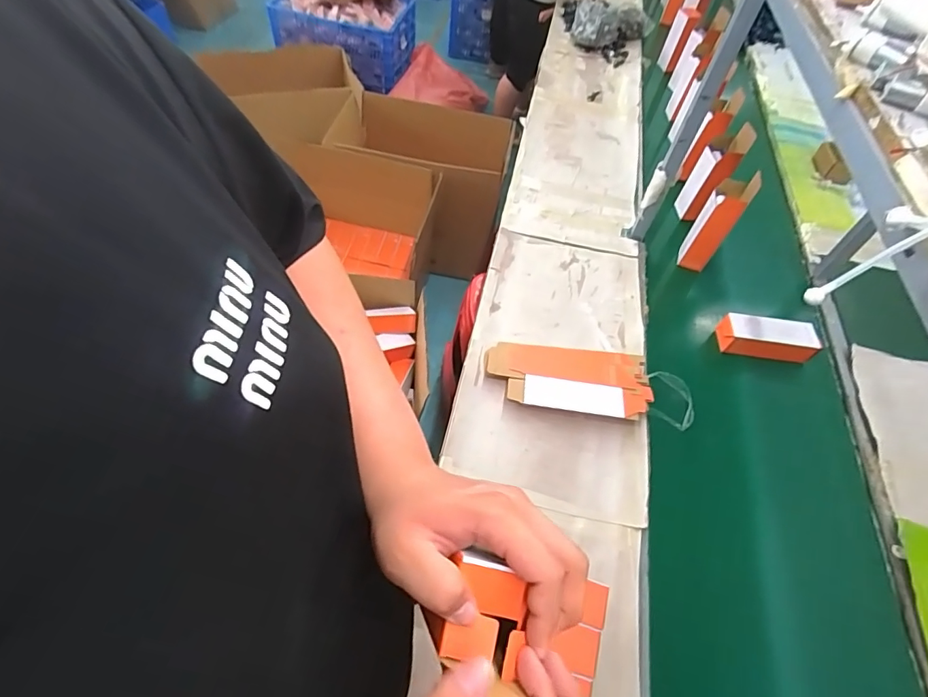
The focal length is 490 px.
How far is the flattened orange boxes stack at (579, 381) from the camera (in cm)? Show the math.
Opposite edges: (486, 372), (651, 388)
Physical size ≈ 31.0 cm
Size in the image = √((651 − 486)² + (388 − 372)²) = 166 px
Depth = focal length × physical size / size in the image = 490 × 31.0 / 166 = 91.5 cm
